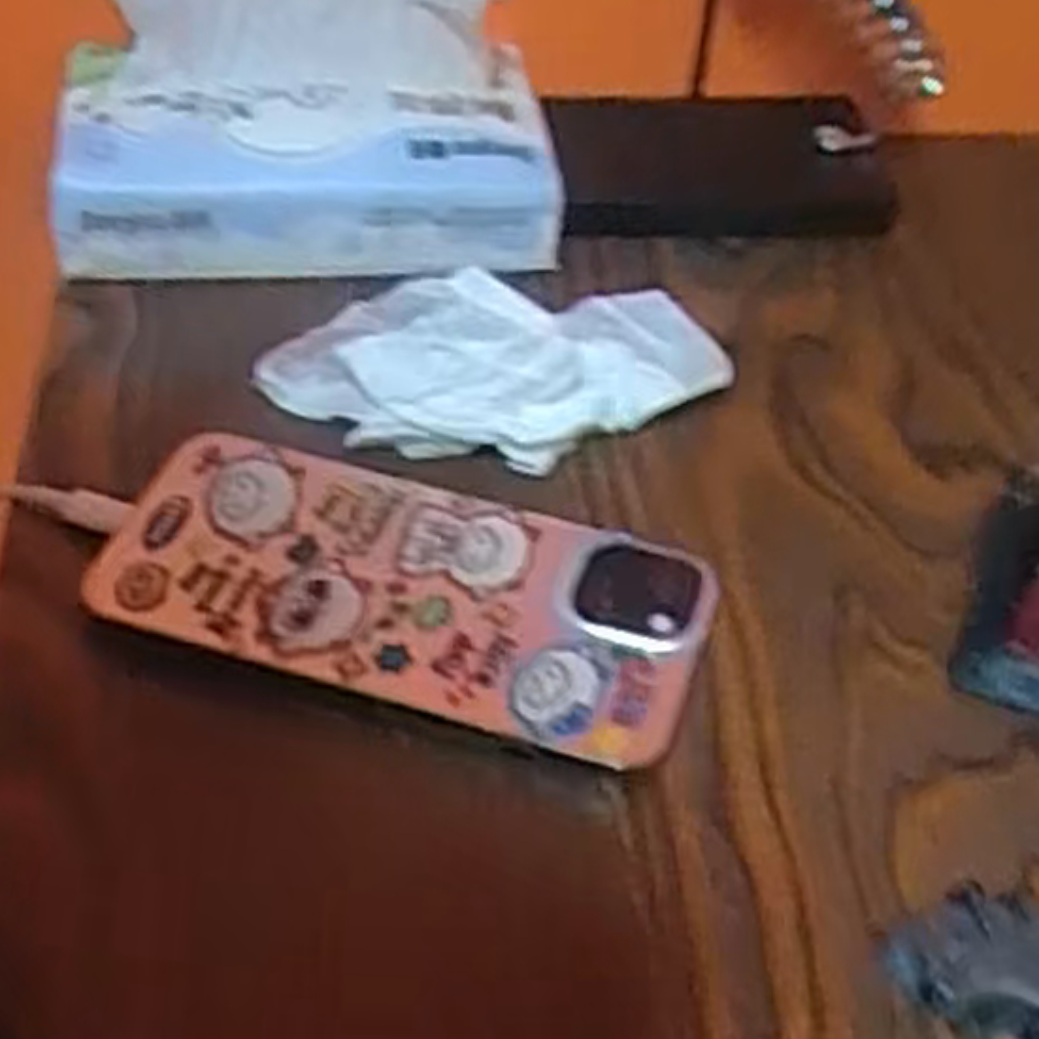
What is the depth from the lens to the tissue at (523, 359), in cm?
41.3
